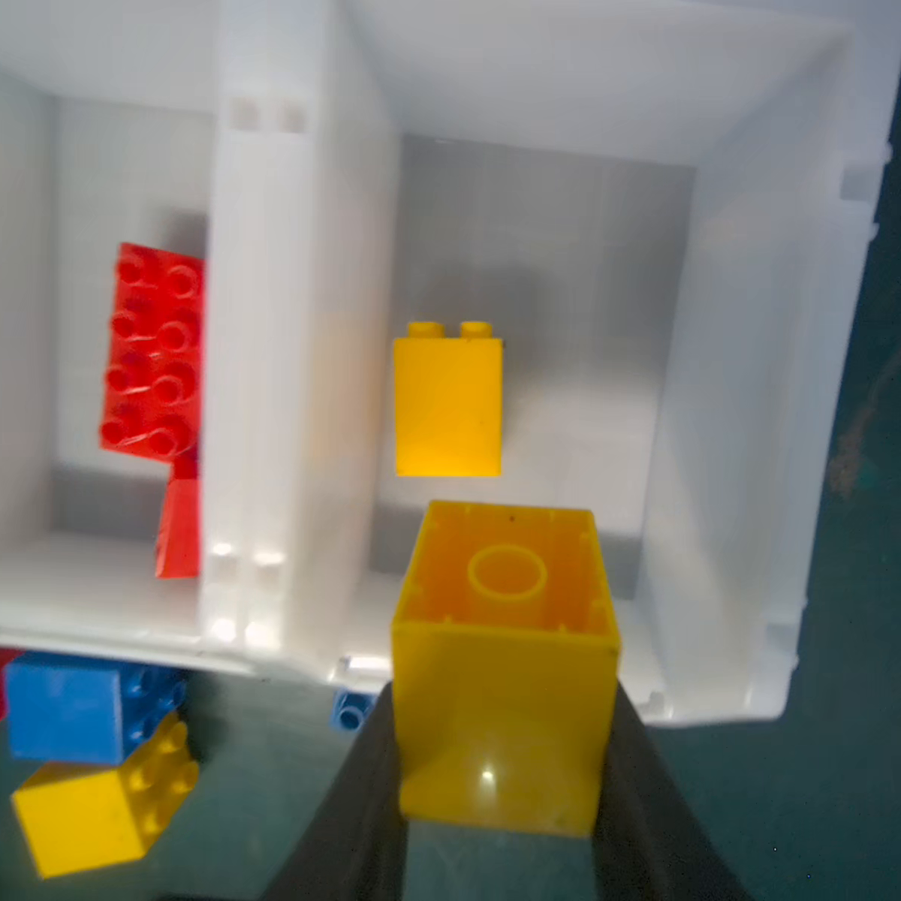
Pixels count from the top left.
Tap the yellow brick at <94, 815> on its side farthest from the yellow block at <505, 630>. Does it scoot right or left as the camera sees it?
(A) left (B) right
B
If the picture were rotated 90 degrees to the left, would the yellow block at <505, 630> sit below or above the small blue square brick at <85, 708>?
(A) above (B) below
A
Scanning upward from the bottom edge of the image, which of the yellow brick at <94, 815> or the yellow block at <505, 630> do you hit last?
(A) the yellow block (B) the yellow brick
A
If a grayscale depth render shows close things white and distant things black, which would be whiter, the yellow block at <505, 630> or the small blue square brick at <85, 708>?
(A) the small blue square brick (B) the yellow block
B
